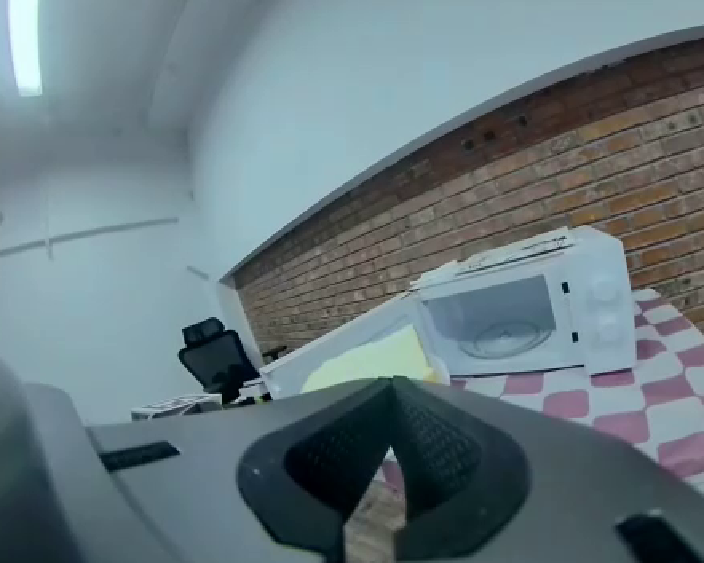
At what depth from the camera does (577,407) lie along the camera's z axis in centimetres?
27.5

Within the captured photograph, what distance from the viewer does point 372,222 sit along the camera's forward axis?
3.414ft

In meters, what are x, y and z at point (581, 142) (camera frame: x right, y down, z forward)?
(0.652, -0.401, 0.438)

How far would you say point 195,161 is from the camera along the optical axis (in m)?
2.111

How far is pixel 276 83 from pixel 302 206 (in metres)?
0.695

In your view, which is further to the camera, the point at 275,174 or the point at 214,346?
the point at 214,346

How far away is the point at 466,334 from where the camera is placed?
65.8 centimetres

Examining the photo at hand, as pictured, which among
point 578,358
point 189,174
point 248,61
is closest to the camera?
point 578,358

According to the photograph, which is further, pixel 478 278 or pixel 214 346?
pixel 214 346

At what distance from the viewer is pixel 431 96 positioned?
1.915ft

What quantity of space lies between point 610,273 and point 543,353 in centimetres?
21.6

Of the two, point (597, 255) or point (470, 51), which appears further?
point (470, 51)

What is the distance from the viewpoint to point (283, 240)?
155.1 centimetres

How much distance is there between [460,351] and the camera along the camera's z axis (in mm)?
577

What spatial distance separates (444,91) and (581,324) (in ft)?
2.325

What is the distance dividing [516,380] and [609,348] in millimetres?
200

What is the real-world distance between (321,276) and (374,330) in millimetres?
944

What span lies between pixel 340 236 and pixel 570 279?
1009mm

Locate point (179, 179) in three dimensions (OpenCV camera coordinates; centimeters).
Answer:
(-188.2, -103.6, 225.9)

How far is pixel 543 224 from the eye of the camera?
58.8cm

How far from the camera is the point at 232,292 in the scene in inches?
94.43

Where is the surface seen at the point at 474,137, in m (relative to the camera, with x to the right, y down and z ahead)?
(0.396, -0.480, 0.653)

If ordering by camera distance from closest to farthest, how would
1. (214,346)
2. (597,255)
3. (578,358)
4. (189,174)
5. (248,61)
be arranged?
(597,255) → (578,358) → (248,61) → (214,346) → (189,174)
